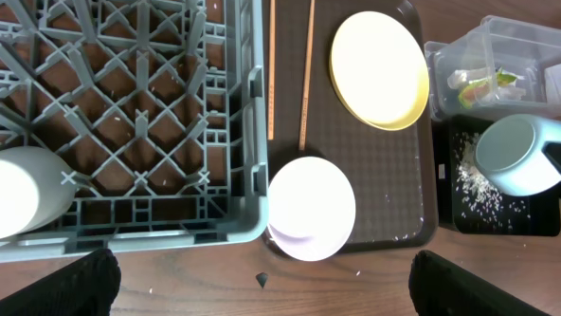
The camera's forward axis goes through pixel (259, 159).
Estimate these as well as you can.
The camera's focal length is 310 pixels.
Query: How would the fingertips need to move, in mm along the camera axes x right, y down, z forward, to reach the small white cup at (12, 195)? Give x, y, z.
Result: (-173, -8, 119)
